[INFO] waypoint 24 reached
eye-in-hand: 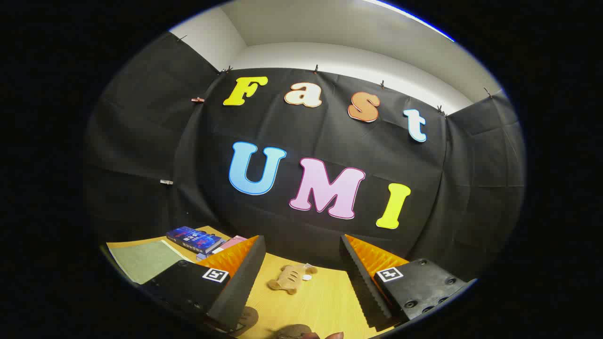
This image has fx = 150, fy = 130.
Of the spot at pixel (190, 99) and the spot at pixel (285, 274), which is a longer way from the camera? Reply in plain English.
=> As for the spot at pixel (190, 99) and the spot at pixel (285, 274), the farther away is the spot at pixel (190, 99).
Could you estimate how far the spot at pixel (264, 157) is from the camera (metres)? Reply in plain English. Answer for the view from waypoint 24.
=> The spot at pixel (264, 157) sits 0.874 meters from the camera.
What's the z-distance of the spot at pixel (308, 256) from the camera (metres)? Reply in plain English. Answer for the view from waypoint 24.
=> The range from the camera to the spot at pixel (308, 256) is 0.801 meters.
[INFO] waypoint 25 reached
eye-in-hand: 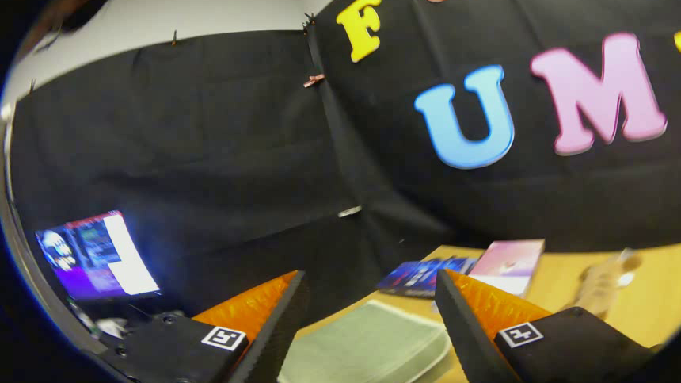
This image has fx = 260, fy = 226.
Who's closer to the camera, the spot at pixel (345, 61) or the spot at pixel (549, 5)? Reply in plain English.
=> Of the spot at pixel (345, 61) and the spot at pixel (549, 5), the camera is closer to the spot at pixel (549, 5).
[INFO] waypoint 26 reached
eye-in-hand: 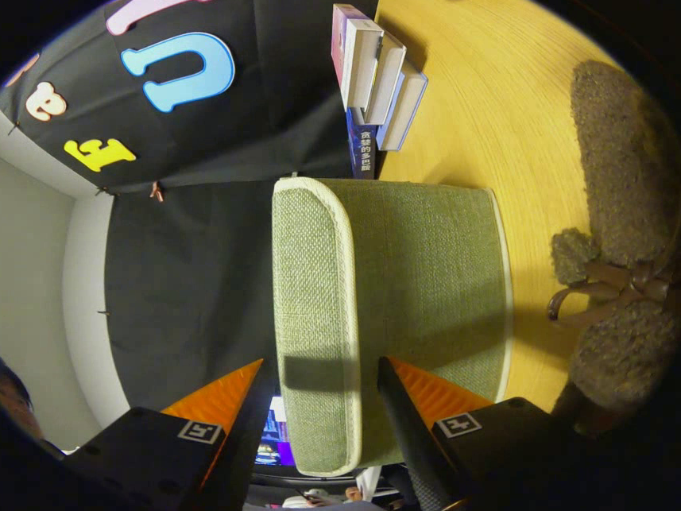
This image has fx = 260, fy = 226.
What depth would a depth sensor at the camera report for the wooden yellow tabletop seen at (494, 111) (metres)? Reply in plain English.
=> In camera coordinates, the wooden yellow tabletop seen at (494, 111) has a depth of 0.155 meters.
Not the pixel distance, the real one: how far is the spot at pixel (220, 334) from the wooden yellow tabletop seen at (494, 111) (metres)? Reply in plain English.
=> Measured in 3D, the distance from the spot at pixel (220, 334) to the wooden yellow tabletop seen at (494, 111) is 1.147 meters.
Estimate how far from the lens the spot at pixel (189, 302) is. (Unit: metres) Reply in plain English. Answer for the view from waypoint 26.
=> The z-distance from the camera to the spot at pixel (189, 302) is 0.986 meters.
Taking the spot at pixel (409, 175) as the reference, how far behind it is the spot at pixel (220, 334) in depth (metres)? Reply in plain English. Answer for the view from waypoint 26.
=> The extra depth of the spot at pixel (220, 334) over the spot at pixel (409, 175) is 0.589 meters.
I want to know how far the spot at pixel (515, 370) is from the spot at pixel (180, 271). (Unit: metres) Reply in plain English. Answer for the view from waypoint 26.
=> From the spot at pixel (515, 370) to the spot at pixel (180, 271) it is 1.211 meters.
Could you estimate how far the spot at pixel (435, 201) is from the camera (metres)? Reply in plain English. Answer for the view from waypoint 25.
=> Looking through the camera, the spot at pixel (435, 201) is about 0.987 meters away.
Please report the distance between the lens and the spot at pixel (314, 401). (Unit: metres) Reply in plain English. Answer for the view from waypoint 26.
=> From where the picture was taken, the spot at pixel (314, 401) is about 0.133 meters away.
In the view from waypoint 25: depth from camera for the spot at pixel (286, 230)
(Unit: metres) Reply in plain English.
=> The camera sees the spot at pixel (286, 230) at a depth of 1.068 meters.
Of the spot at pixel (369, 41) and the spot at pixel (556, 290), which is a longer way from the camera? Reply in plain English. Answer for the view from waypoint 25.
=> Of the pair the spot at pixel (369, 41) and the spot at pixel (556, 290), the one farther out is the spot at pixel (369, 41).
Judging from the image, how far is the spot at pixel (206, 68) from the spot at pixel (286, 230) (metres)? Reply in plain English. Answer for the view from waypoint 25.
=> The vector from the spot at pixel (206, 68) to the spot at pixel (286, 230) has a length of 0.941 meters.
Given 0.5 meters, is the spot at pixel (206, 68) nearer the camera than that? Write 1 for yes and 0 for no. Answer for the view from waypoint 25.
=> 0
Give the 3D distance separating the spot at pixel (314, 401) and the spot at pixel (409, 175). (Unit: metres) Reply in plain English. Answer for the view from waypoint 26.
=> The spot at pixel (314, 401) and the spot at pixel (409, 175) sit about 0.362 meters from each other.
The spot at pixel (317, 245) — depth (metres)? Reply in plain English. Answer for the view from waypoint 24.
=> The distance from the camera to the spot at pixel (317, 245) is 0.805 meters.
